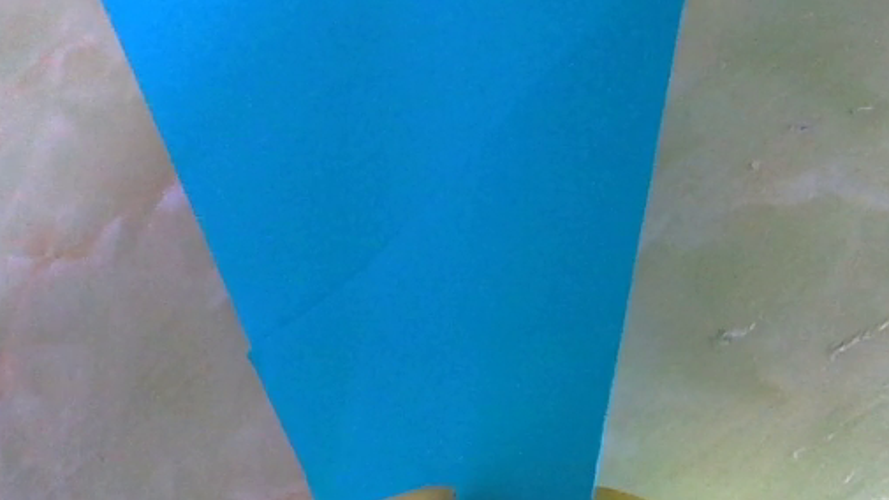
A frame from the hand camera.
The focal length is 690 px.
the blue paper near (402, 48) L/R: left
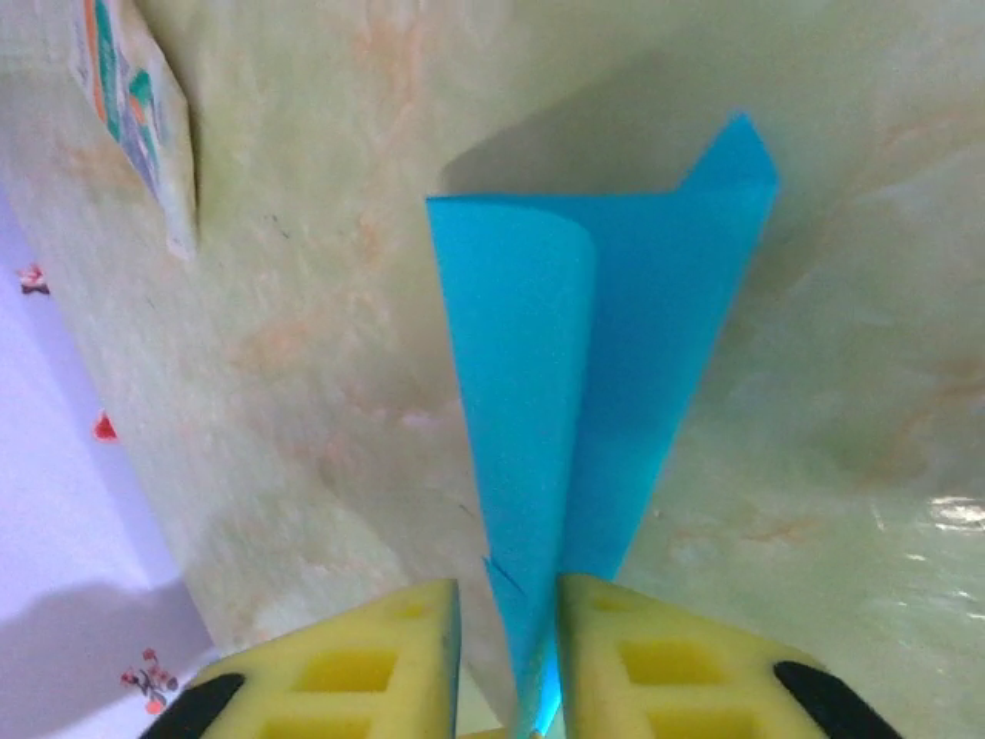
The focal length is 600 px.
the blue paper near (587, 304) L/R: right
